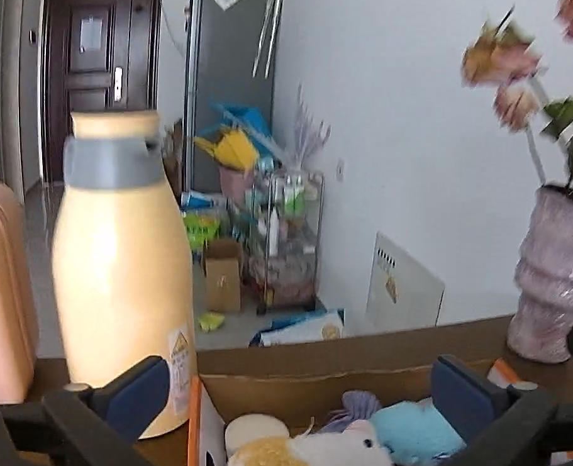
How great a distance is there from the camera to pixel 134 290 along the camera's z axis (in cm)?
39.4

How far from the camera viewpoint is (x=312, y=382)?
0.458 meters

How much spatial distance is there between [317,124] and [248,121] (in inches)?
21.23

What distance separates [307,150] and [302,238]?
46.0 cm

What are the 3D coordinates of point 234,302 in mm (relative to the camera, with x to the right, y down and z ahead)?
(-248, 329, 2204)

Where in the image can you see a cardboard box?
(305, 379)

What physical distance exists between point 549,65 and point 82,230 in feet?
2.963

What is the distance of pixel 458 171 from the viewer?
1.167m

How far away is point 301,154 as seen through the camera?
2.427m

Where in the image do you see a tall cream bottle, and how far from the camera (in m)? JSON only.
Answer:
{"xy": [123, 278], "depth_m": 0.388}

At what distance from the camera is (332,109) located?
6.610ft

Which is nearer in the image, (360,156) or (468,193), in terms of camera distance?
(468,193)

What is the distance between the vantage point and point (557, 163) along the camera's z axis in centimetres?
82.0

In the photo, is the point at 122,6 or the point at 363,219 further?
the point at 122,6

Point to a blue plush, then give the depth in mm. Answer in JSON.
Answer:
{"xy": [416, 432], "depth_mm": 372}

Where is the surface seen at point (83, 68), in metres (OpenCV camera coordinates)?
(-1.986, -1.602, 4.092)

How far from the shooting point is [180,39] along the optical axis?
4.217m

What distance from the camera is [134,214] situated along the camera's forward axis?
385mm

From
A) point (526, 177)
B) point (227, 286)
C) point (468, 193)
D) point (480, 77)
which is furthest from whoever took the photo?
point (227, 286)

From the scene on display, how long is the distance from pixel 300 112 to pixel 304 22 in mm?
502
